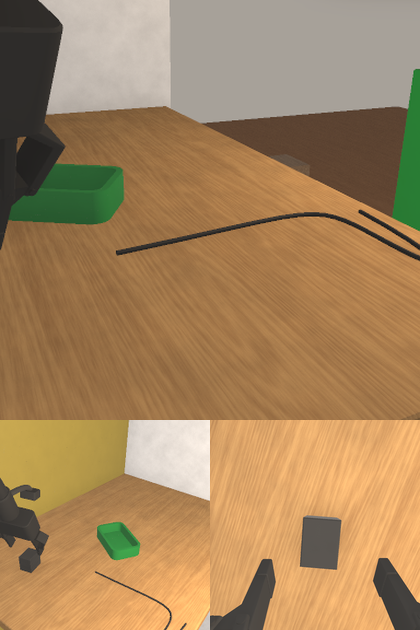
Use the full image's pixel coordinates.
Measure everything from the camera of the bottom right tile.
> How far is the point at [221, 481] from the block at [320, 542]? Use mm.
roughly 150 mm
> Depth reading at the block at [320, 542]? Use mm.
163 mm, roughly.
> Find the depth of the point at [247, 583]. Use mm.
It's about 222 mm away.
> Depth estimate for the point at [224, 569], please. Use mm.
The depth is 221 mm.
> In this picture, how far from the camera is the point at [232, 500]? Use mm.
The depth is 211 mm.
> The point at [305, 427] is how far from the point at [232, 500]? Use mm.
128 mm or so.
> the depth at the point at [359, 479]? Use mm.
204 mm.
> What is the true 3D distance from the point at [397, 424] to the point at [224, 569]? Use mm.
About 283 mm.
